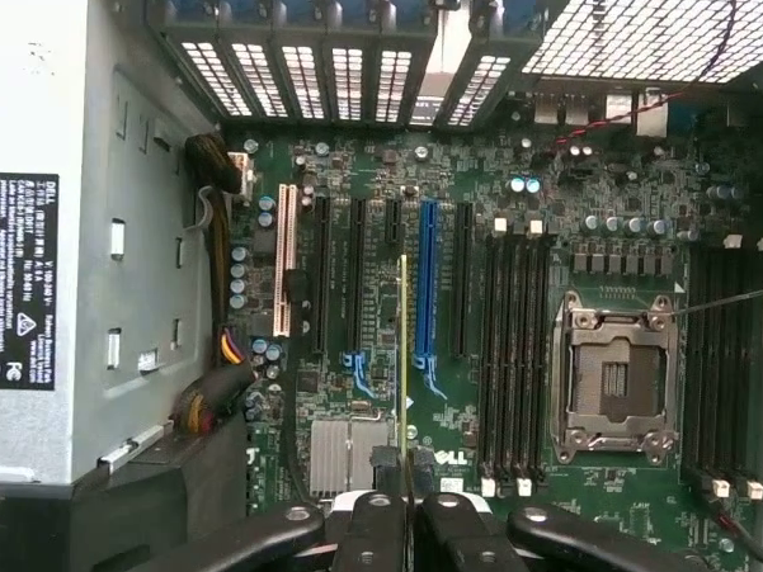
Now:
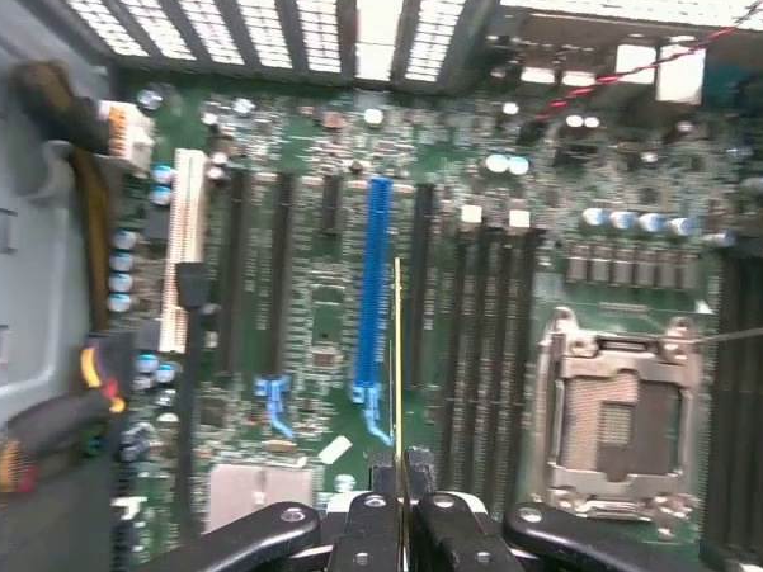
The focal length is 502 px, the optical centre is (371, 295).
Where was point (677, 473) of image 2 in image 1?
[662, 414]
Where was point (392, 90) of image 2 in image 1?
[434, 131]
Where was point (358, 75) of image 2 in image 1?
[410, 122]
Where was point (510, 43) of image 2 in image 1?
[525, 97]
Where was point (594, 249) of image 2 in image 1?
[593, 246]
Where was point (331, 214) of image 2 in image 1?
[394, 229]
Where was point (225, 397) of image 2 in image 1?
[316, 370]
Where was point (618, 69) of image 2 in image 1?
[606, 116]
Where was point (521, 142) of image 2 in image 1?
[533, 167]
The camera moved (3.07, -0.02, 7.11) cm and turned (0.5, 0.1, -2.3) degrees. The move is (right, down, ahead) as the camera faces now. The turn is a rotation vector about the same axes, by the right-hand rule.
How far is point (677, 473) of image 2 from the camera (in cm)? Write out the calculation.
Match in image 1: (662, 414)
Lens distortion: small
Corrected for the turn = (662, 414) rotated by (-0.5, -0.1, 2.3) degrees = (656, 430)
Parallax in y = 430 − 473 = -43 px
Pixels from centre = 430 − 295 = 135 px
Depth = (focal length × move down − pixels from centre × move ahead) / parallax = (502 × (-0.02) − 135 × 7.11) / (-43) = (-10.04 − 959.85) / (-43) = -969.89 / (-43) = 22.6 cm
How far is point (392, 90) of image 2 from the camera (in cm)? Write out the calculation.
Match in image 1: (434, 131)
Lens distortion: small
Corrected for the turn = (434, 131) rotated by (-0.5, -0.1, 2.3) degrees = (439, 139)
Parallax in y = 139 − 90 = 49 px
Pixels from centre = 139 − 295 = -156 px
Depth = (focal length × move down − pixels from centre × move ahead) / parallax = (502 × (-0.02) − (-156) × 7.11) / 49 = (-10.04 − (-1109.16)) / 49 = 1099.12 / 49 = 22.4 cm
